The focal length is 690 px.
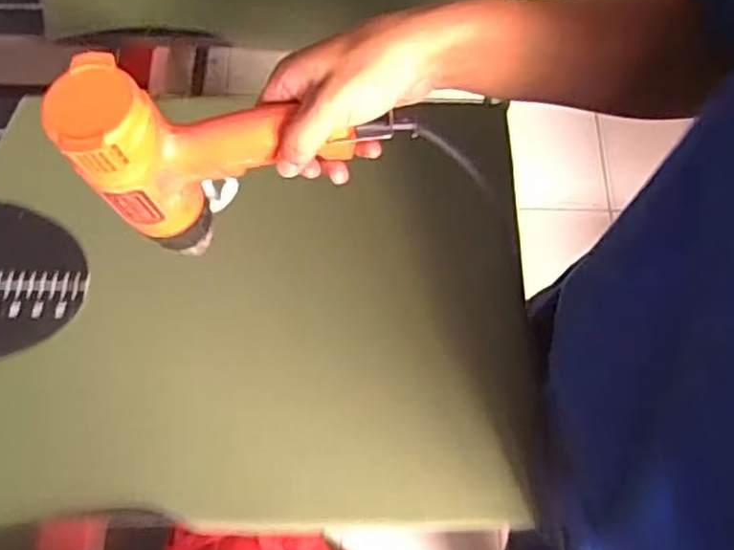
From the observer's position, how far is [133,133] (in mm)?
414

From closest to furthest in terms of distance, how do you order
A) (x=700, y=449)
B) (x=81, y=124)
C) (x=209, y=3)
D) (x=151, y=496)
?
(x=700, y=449) → (x=81, y=124) → (x=151, y=496) → (x=209, y=3)

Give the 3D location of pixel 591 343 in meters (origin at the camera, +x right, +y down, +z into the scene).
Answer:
(0.137, 0.042, 0.426)

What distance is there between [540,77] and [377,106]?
0.358 ft

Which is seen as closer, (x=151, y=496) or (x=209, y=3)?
(x=151, y=496)

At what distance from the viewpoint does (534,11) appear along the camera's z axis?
42.1 cm

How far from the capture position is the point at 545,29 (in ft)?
1.38

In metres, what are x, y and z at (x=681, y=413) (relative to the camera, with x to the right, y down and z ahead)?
(0.168, 0.074, 0.375)

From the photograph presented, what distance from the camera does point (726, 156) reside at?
0.41 metres

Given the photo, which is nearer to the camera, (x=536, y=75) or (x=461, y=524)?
(x=536, y=75)

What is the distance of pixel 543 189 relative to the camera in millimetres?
1506

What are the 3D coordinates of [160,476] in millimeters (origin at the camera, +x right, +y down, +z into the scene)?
(-166, 162, 552)

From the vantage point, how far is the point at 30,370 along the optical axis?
57.0cm

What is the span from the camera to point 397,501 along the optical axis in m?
0.56

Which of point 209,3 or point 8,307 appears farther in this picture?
point 209,3

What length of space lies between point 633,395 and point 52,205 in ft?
1.70

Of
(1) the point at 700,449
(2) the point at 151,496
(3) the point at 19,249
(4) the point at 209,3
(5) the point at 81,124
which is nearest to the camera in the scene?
(1) the point at 700,449

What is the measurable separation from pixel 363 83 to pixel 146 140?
139 mm

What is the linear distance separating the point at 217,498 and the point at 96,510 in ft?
0.31

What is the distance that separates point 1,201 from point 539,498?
1.775 feet

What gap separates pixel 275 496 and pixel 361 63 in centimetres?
34.7

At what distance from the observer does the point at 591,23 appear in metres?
0.43

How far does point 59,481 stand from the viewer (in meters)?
0.54
